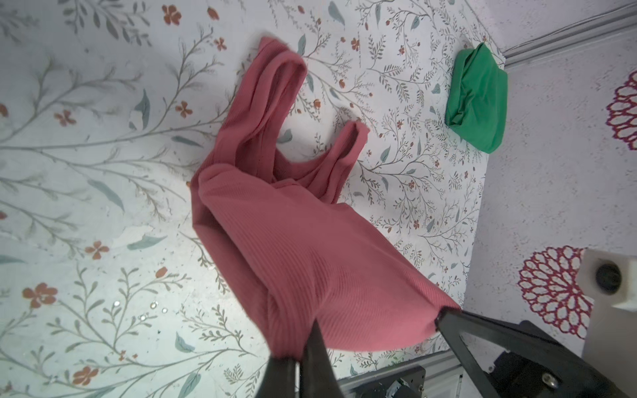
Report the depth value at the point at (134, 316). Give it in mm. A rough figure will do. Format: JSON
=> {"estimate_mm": 207}
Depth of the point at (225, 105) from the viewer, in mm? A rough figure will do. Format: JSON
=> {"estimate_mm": 235}
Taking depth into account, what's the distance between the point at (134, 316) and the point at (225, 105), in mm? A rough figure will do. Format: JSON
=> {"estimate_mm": 209}
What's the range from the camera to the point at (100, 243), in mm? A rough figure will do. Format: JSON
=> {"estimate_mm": 192}
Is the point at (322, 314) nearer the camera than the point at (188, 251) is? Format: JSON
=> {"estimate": true}
